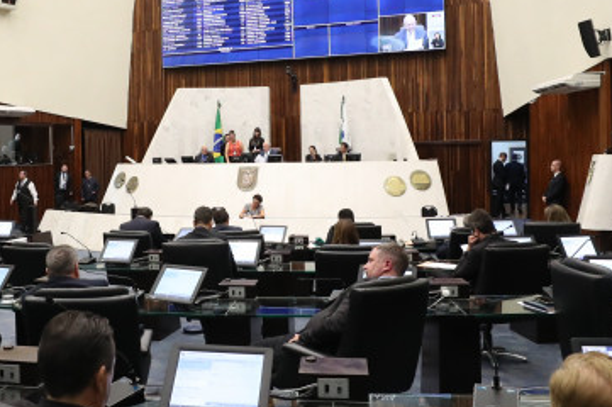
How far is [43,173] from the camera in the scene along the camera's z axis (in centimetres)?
1623

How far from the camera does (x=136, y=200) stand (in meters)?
14.1

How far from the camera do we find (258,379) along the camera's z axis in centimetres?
240

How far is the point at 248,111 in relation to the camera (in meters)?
18.0

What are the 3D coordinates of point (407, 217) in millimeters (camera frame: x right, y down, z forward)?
(1626, 215, 12940)

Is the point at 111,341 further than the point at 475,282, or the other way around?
the point at 475,282

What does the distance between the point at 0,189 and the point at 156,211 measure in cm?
369

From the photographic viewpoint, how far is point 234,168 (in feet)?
45.5

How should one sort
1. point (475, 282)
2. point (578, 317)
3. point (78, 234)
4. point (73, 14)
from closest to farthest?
point (578, 317) < point (475, 282) < point (78, 234) < point (73, 14)

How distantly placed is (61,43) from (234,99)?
4.18 metres

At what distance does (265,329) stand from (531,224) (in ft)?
11.6

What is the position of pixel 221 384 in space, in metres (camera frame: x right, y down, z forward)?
(-0.27, 0.56, 2.42)

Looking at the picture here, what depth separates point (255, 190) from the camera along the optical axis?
13.6m

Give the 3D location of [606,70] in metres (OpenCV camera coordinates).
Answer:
(4.27, -1.94, 11.56)

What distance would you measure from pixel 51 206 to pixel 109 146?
2.76 meters

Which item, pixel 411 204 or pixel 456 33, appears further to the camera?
pixel 456 33

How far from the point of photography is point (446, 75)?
17.9m

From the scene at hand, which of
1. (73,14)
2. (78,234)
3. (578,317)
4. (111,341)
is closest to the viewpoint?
(111,341)

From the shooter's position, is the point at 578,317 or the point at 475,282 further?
the point at 475,282

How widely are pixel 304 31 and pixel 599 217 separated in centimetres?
930

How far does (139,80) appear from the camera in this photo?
1920cm

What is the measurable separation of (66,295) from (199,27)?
15.5m

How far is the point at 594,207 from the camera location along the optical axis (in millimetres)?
10934
